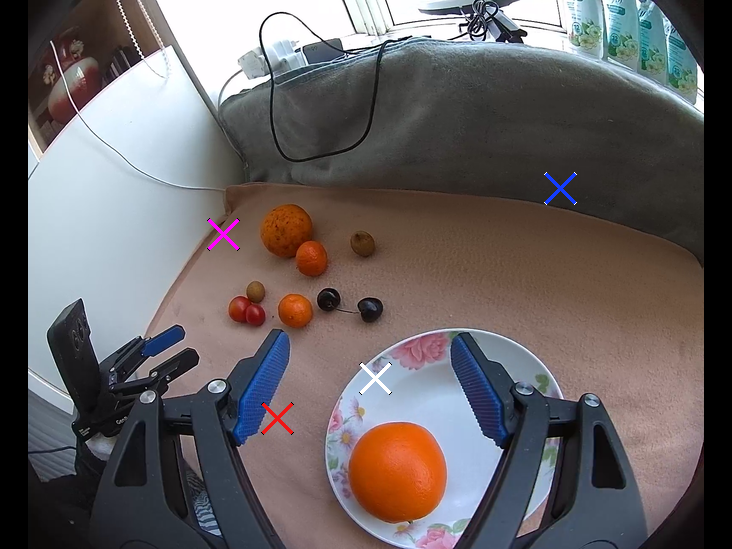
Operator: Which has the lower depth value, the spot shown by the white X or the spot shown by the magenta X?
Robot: The spot shown by the white X
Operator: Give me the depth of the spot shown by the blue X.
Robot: 21.6 centimetres
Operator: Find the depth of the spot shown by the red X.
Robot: 21.3 centimetres
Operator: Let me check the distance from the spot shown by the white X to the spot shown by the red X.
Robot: 11.3 centimetres
